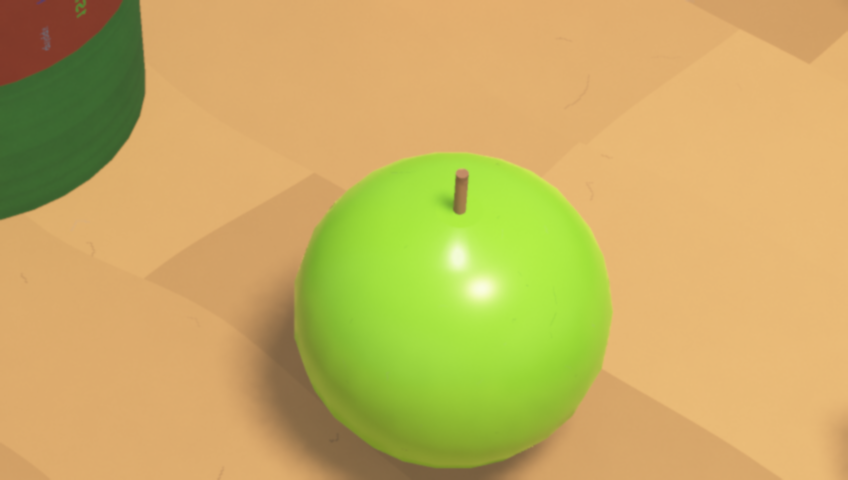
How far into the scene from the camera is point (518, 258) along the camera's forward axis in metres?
0.414

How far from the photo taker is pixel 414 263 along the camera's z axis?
16.20 inches

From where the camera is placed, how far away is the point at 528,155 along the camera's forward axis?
1.672 feet

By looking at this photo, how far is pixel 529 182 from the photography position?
16.91 inches

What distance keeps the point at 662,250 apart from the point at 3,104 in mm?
148

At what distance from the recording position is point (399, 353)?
41.1cm

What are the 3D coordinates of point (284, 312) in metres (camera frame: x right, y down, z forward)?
(-0.030, 0.016, 0.475)

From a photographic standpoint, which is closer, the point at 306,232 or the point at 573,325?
the point at 573,325

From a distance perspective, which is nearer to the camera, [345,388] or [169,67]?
[345,388]

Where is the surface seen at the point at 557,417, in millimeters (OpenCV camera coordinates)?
(26, 34, 426)

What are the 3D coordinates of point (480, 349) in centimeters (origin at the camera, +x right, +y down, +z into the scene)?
(1.0, 2.0, 40.9)

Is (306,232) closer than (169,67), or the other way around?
(306,232)

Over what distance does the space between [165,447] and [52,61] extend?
0.280 feet

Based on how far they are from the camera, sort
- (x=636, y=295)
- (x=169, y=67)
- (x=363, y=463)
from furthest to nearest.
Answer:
(x=169, y=67) > (x=636, y=295) > (x=363, y=463)

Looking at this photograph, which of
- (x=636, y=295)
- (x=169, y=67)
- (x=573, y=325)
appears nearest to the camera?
(x=573, y=325)

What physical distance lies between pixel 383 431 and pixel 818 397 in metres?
0.101

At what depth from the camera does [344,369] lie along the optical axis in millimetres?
419

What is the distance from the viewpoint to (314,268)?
42.5cm

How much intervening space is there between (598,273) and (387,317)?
1.75 inches

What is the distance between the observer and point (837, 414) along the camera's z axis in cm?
46.3

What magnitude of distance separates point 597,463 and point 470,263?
0.210 ft

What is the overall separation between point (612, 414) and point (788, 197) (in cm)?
7.7

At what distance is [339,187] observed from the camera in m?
0.501
